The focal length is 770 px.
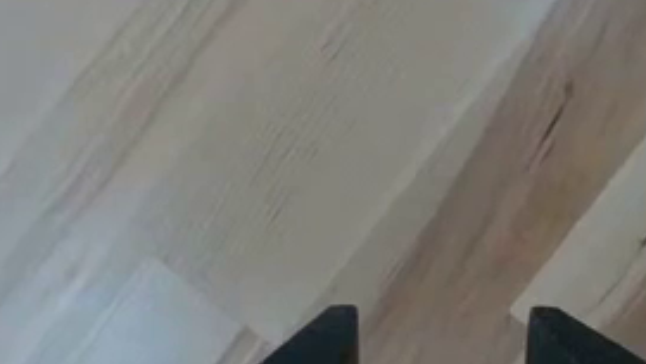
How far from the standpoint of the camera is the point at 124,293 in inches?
8.45

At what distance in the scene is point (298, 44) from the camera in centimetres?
21.3

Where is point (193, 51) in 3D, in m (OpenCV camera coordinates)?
(-0.035, -0.035, 0.214)

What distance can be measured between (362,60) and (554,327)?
12.9cm

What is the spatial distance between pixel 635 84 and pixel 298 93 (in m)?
0.095

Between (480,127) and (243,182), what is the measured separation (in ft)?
0.221

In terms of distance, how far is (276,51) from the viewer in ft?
0.700

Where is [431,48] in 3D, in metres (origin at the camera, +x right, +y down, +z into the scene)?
(0.030, -0.037, 0.213)

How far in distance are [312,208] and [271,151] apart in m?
0.019

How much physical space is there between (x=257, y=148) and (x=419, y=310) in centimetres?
6.3

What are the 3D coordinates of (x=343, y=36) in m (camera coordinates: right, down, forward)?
(0.006, -0.040, 0.213)

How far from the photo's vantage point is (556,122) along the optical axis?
0.697ft

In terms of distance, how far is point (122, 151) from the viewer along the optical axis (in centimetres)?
21.4

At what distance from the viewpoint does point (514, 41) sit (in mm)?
212

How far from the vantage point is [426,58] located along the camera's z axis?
0.213 m

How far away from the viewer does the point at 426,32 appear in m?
0.213

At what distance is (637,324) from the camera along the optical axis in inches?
8.36

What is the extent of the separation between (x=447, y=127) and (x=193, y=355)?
9.5cm
